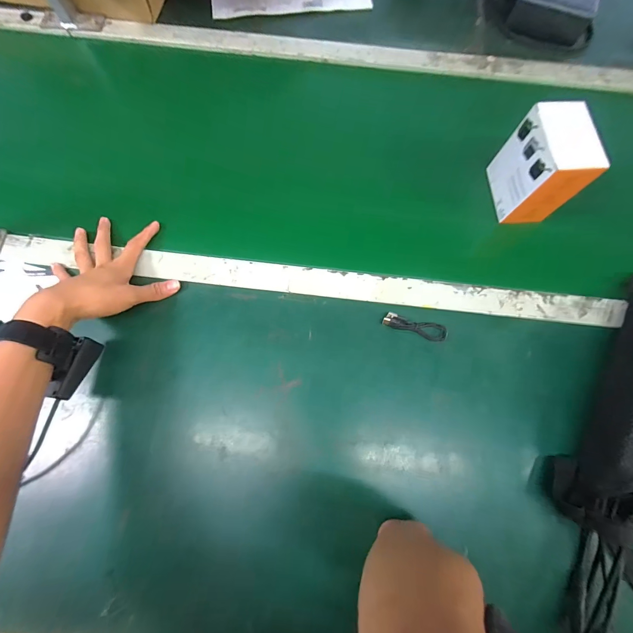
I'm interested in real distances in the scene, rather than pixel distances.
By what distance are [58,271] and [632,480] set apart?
0.69 m

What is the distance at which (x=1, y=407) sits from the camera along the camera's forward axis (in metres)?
0.24

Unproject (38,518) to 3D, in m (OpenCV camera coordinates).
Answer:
(-0.293, 0.212, 0.320)

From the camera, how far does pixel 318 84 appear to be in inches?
21.33

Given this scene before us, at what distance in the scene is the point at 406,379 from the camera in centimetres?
37.6

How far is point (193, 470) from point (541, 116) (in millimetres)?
593

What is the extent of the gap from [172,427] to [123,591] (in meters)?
0.16

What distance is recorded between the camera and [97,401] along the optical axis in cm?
37.1

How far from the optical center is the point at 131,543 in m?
0.33

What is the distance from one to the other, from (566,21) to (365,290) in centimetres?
61.0

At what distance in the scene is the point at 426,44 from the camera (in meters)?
0.55

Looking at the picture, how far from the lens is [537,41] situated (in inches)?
21.90

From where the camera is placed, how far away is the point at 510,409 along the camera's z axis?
1.203 feet

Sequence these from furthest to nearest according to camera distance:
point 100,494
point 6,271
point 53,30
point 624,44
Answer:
point 624,44 → point 53,30 → point 6,271 → point 100,494

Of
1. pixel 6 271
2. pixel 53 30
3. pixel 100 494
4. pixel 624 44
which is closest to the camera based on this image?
pixel 100 494

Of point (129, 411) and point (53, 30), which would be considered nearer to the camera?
point (129, 411)

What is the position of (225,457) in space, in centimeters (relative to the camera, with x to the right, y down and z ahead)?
(-10.5, 16.3, 35.2)

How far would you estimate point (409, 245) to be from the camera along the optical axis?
1.867 feet

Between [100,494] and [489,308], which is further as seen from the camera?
[489,308]

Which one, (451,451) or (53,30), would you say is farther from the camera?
(53,30)

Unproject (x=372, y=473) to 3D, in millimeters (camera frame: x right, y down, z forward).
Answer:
(64, 179, 349)

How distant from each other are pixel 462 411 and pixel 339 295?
0.21 metres

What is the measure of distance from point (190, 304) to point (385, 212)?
39.7cm
